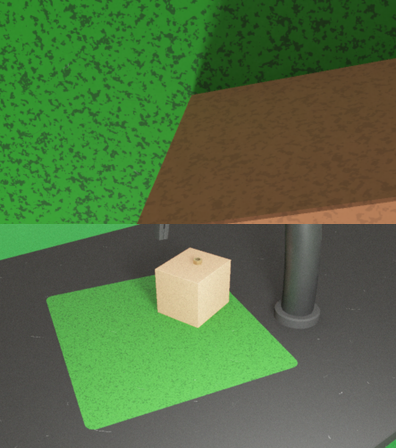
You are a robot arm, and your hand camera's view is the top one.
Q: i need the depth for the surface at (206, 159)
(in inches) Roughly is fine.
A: The z-distance from the camera to the surface at (206, 159) is 9 inches.
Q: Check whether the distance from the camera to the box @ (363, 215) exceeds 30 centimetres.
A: No.
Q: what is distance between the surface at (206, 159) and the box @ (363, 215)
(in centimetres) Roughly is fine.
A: Straight-line distance, the surface at (206, 159) to the box @ (363, 215): 6 centimetres.
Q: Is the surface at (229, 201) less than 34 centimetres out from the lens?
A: Yes.
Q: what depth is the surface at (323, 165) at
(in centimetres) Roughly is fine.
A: The surface at (323, 165) sits 20 centimetres from the camera.
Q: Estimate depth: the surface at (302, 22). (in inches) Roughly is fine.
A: The distance between the lens and the surface at (302, 22) is 10 inches.
